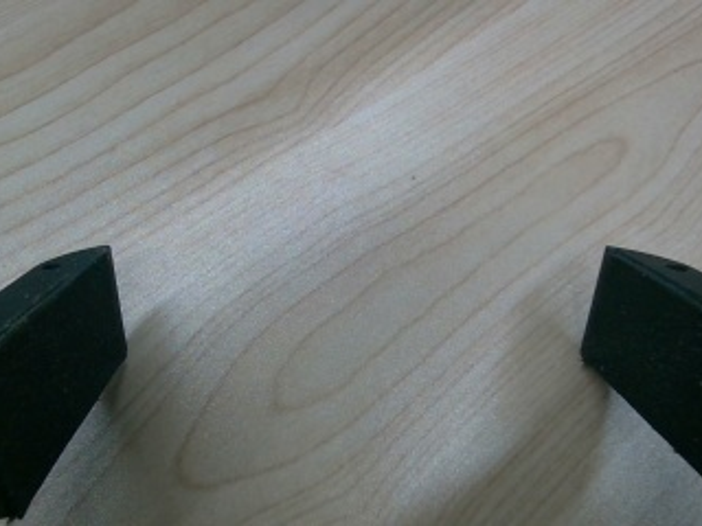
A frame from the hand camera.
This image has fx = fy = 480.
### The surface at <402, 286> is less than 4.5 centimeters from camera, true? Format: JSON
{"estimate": false}

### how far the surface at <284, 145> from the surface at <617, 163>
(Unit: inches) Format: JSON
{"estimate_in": 3.2}

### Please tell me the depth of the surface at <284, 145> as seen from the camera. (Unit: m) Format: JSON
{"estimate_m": 0.115}

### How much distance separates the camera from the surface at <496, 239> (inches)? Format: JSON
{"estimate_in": 4.3}

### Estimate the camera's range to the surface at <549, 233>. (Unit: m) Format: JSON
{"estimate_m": 0.110}

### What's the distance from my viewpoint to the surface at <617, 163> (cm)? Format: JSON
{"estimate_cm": 12.0}

